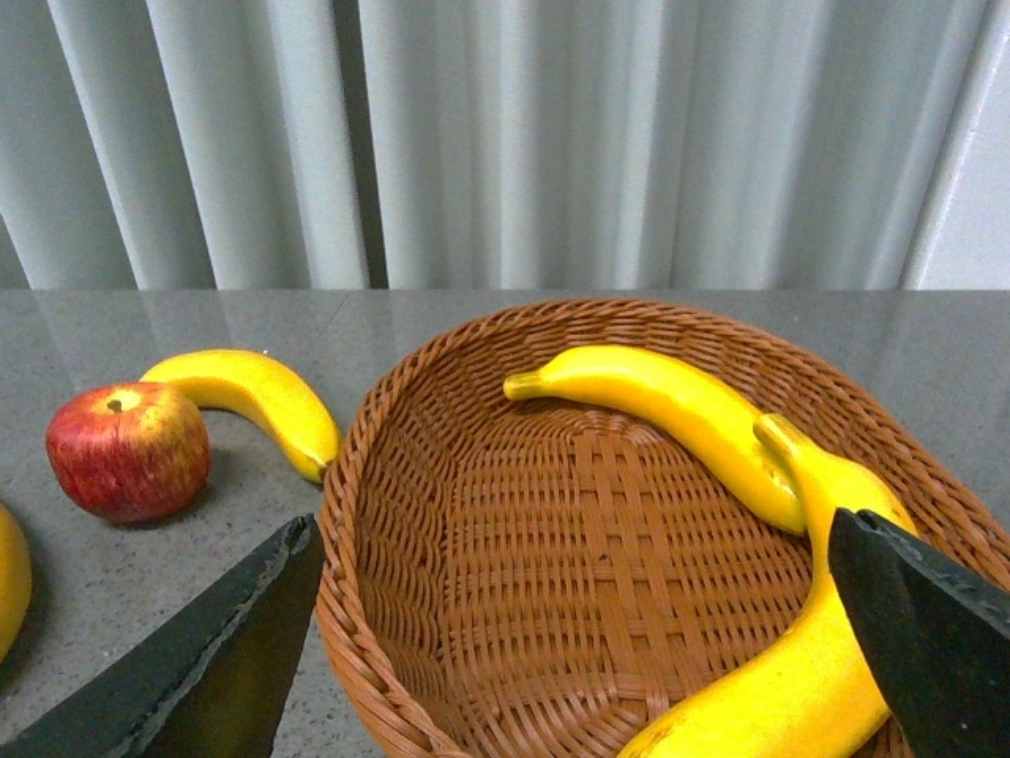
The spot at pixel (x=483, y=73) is 19.6 centimetres above the work surface.
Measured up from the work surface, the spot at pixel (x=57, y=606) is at 0.0 centimetres.
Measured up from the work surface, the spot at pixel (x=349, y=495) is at 6.5 centimetres.
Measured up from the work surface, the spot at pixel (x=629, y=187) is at 9.7 centimetres.
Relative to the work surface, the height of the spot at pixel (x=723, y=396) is 5.6 centimetres.
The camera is 22.9 centimetres above the work surface.
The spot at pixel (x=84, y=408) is 6.4 centimetres above the work surface.
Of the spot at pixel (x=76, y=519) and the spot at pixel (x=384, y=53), the spot at pixel (x=76, y=519) is lower.
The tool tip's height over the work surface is 16.0 centimetres.
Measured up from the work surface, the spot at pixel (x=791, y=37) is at 22.4 centimetres.
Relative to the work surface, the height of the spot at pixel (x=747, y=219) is 6.4 centimetres.
